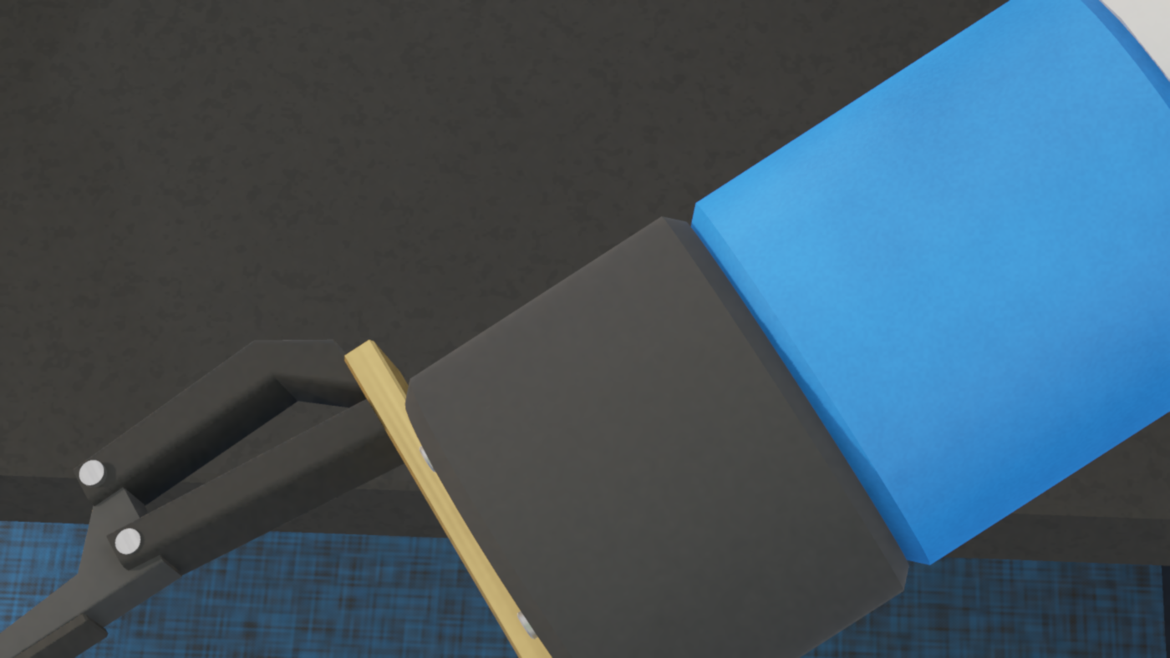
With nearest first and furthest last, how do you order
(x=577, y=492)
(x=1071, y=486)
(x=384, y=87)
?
(x=577, y=492) < (x=1071, y=486) < (x=384, y=87)

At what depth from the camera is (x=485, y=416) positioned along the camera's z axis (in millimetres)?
506

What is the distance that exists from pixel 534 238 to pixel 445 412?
0.429 meters

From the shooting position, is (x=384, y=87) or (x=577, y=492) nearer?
(x=577, y=492)

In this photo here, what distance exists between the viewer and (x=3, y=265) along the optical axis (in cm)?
93.4

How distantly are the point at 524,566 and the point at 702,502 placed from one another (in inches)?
1.15

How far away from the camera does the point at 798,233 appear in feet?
1.655

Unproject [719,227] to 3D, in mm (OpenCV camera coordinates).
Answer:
(22, -16, 513)

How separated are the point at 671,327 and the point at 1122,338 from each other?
0.232 feet

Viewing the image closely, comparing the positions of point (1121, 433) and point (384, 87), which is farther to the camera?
point (384, 87)

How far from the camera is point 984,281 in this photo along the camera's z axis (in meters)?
0.496

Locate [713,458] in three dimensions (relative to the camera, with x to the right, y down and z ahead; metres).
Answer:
(0.020, 0.020, 0.496)

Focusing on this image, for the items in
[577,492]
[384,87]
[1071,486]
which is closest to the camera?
[577,492]

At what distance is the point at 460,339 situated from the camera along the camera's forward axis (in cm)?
91.8

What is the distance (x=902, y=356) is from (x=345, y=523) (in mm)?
433

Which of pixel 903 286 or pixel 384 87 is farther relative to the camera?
pixel 384 87

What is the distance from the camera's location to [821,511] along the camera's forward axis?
1.638 feet

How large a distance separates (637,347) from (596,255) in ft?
1.418

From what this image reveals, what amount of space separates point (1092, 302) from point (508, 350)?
0.093 meters

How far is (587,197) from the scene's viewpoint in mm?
945

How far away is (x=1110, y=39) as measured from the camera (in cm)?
50.3

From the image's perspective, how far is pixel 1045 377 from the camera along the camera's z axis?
0.501 m

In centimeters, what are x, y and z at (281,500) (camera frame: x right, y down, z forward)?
(-5.2, 2.9, 54.7)
